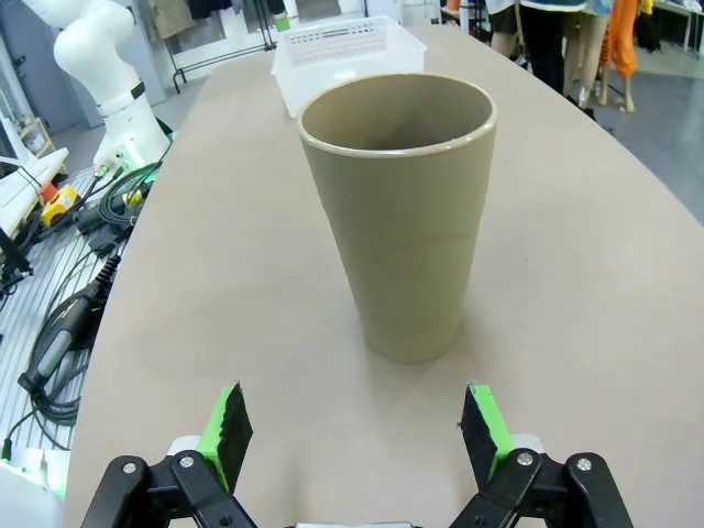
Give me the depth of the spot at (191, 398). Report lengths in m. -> About 0.256m.
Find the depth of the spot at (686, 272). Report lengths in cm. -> About 26.3cm.
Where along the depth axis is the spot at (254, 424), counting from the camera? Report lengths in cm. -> About 23.9cm.
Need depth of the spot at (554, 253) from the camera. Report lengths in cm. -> About 29.9cm.
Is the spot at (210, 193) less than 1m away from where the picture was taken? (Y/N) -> Y.
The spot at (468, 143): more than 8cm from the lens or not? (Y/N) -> Y.
